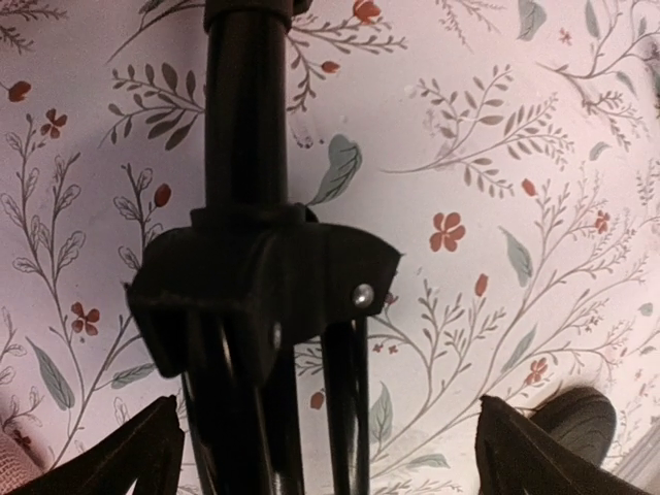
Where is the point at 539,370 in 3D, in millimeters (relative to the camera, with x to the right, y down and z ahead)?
(111, 67, 153)

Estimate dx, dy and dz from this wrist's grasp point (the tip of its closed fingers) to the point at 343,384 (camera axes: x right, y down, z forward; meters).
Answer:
(0.004, -0.012, 0.000)

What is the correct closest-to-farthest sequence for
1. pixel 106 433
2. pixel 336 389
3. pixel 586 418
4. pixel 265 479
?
pixel 265 479 < pixel 336 389 < pixel 106 433 < pixel 586 418

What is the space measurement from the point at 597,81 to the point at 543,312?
0.13 m

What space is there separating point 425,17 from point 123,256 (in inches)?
5.93

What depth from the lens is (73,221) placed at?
0.348ft

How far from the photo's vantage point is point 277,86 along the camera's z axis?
72 mm

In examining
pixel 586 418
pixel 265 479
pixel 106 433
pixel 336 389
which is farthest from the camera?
pixel 586 418

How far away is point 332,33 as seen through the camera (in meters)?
0.12

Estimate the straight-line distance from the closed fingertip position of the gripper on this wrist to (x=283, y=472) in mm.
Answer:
22

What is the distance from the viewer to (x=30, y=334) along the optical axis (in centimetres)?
10.6

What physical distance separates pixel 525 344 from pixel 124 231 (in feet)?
0.59

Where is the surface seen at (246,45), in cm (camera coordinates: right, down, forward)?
(-1.8, -4.3, 6.7)

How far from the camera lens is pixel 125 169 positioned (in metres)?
0.11

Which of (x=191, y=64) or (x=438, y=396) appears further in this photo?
(x=438, y=396)

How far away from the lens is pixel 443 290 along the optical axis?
0.14 metres

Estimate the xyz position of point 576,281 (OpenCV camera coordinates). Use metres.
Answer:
(0.130, 0.020, 0.151)

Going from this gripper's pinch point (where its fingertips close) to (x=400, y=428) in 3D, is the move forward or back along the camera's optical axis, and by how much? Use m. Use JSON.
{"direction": "forward", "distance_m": 0.046}

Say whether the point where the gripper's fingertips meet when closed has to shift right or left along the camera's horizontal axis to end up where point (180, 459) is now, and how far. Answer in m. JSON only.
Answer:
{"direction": "left", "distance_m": 0.046}

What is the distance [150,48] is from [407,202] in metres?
0.11

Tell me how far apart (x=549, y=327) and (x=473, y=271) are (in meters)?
0.06

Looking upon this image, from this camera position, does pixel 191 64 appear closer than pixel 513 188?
Yes

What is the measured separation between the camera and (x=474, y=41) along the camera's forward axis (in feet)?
0.41

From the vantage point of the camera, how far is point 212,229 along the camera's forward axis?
0.201 feet

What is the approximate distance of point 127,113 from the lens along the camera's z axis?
0.11m

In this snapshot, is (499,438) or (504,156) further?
(504,156)

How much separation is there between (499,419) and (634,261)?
173 mm
